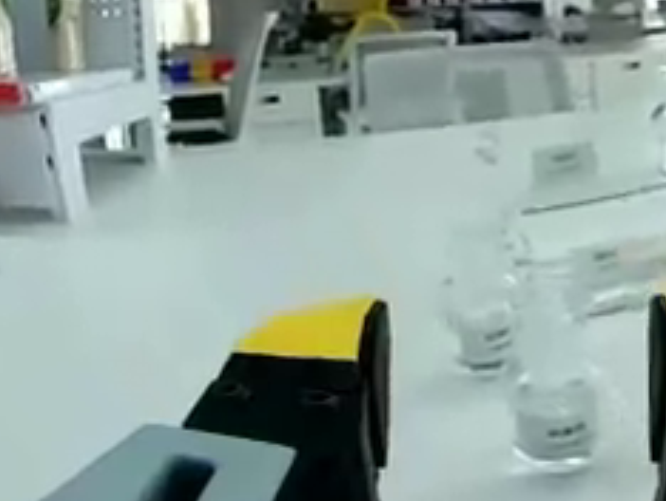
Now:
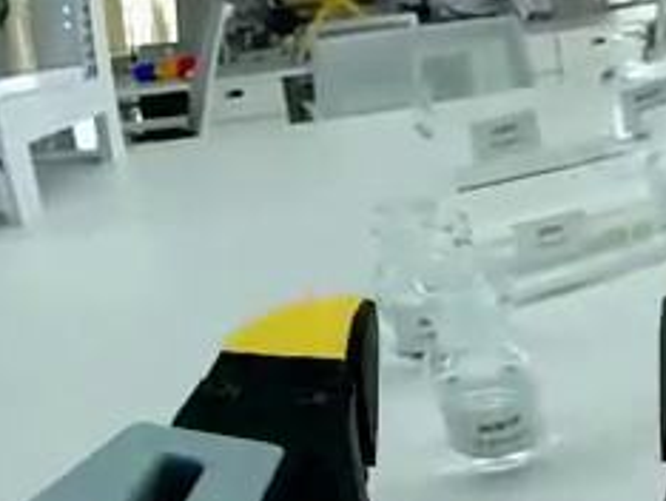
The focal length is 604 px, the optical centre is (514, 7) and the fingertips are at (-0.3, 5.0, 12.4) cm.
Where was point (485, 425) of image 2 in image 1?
[554, 430]
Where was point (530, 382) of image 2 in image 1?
[593, 393]
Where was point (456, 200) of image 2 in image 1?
[520, 222]
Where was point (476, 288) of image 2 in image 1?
[544, 306]
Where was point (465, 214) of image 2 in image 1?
[526, 236]
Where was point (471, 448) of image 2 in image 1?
[539, 451]
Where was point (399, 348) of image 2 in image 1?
[462, 359]
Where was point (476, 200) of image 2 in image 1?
[538, 223]
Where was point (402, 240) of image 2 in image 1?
[475, 259]
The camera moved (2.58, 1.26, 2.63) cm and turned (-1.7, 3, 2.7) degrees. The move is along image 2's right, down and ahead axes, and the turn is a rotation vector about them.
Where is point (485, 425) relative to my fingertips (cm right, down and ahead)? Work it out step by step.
Same point in image 1: (554, 430)
Lens distortion: too large to triangulate
Depth by eye ≈ 19.1 cm
Right of the camera ≈ -1.1 cm
Down from the camera ≈ 16.0 cm
Offset = (right, down, depth) - fingertips = (-1.1, 16.0, 19.1) - (-0.3, 5.0, 12.4) = (-0.8, 11.0, 6.7) cm
If I closed now, would that point be between the fingertips? no
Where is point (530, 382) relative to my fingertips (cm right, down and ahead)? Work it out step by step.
Same point in image 1: (593, 393)
Lens distortion: too large to triangulate
Depth by eye ≈ 20.6 cm
Right of the camera ≈ 0.6 cm
Down from the camera ≈ 14.8 cm
Offset = (right, down, depth) - fingertips = (0.6, 14.8, 20.6) - (-0.3, 5.0, 12.4) = (0.9, 9.8, 8.2) cm
If I closed now, would that point be between the fingertips? no
